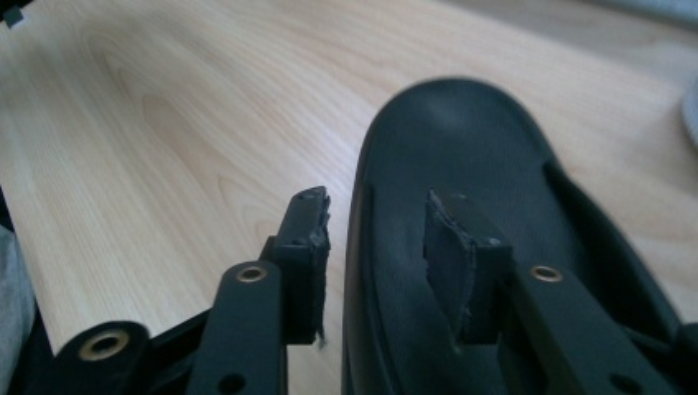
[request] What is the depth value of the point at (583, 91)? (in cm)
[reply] around 19.1 centimetres
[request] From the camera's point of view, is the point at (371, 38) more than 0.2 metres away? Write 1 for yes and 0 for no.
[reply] 1
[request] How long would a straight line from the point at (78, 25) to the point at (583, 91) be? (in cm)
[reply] around 47.5 centimetres
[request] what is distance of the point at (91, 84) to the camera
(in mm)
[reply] around 318 millimetres
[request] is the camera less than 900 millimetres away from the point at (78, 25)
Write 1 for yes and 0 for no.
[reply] 1
